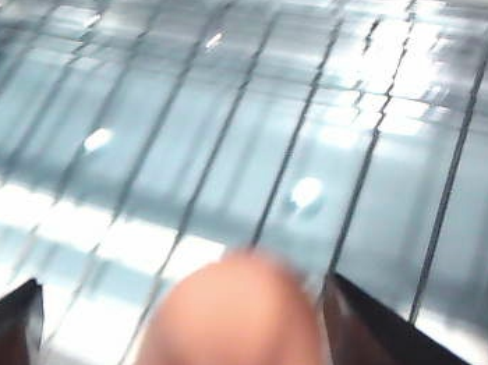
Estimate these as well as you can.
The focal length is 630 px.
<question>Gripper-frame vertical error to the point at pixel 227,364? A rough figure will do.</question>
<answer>The vertical component of the point at pixel 227,364's offset from the gripper axis, in the wrist image, is 15mm down.</answer>
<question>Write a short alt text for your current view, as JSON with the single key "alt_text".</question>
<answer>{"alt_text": "Blurry close-up of a rounded orange-pink object in front of a shiny, pale surface crossed by dark lines"}</answer>
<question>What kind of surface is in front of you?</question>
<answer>A shiny, reflective surface with dark parallel lines</answer>
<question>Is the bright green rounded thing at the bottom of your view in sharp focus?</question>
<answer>No, the rounded thing at the bottom is orange-pink rather than green, and it's blurry.</answer>
